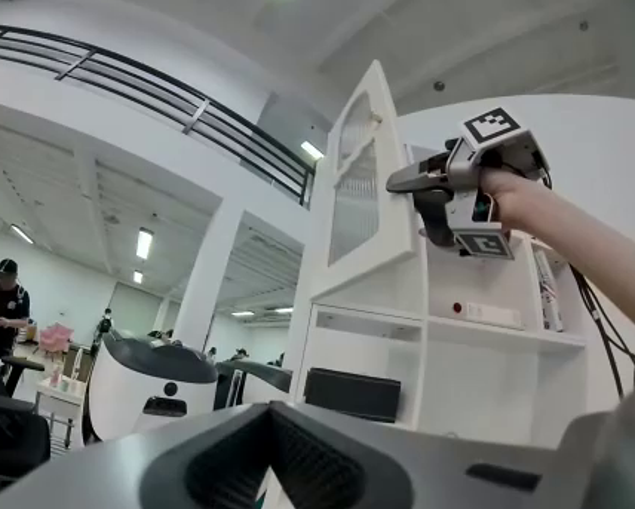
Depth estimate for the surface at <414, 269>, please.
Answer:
0.637 m
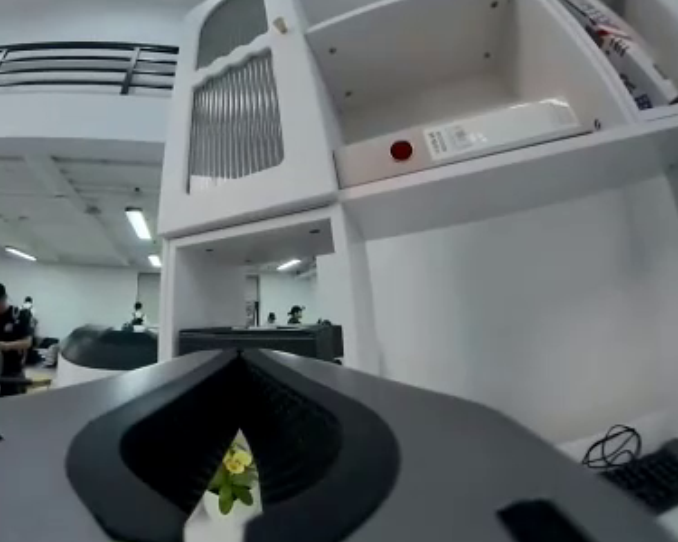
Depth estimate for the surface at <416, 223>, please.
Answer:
0.440 m
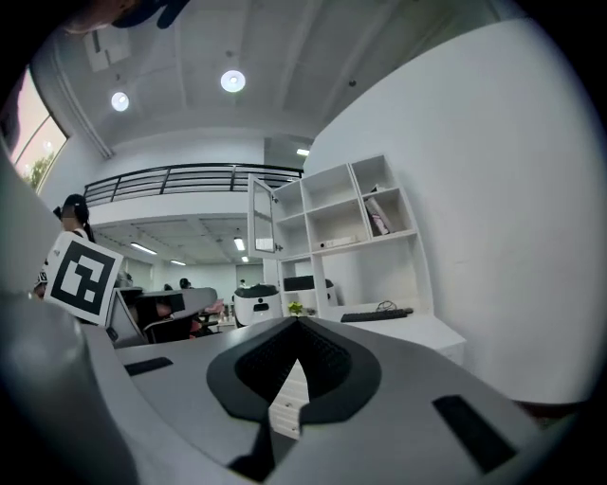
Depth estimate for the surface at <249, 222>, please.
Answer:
0.916 m
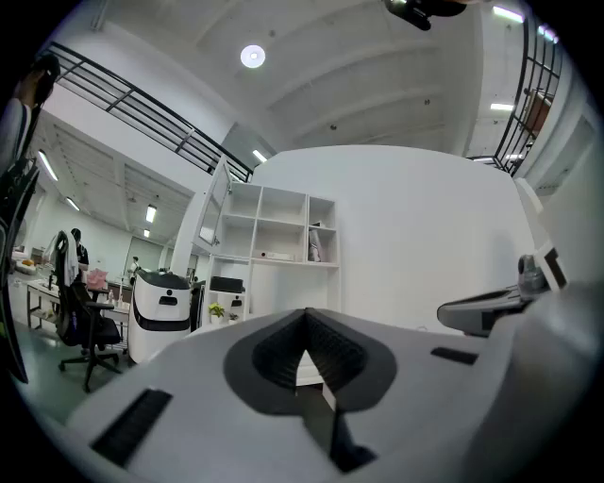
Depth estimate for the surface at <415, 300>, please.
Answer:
0.926 m
